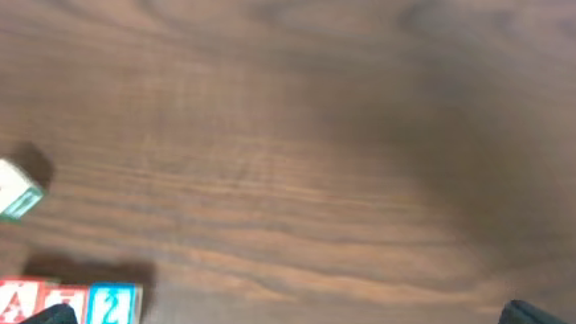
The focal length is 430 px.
- What depth does the camera see the spot at pixel (487, 246) at? (in cm)
- It's about 35.6 cm away.
- From the camera, how far is the spot at pixel (382, 240)? (in cm)
- Roughly 34.6 cm from the viewpoint.
- What is the Euclidean distance between the spot at pixel (460, 89) and the spot at pixel (372, 20)? (in cm)
- They're about 10.1 cm apart.
- Tell me the distance from the camera to the spot at pixel (207, 109). (in cm)
- The camera is 35.8 cm from the spot at pixel (207, 109).
- distance from camera to the spot at pixel (40, 68)? (in cm)
- I'd estimate 34.9 cm.
- Along the viewing direction, how far away is the spot at pixel (560, 33)? (in cm)
- I'd say 42.5 cm.
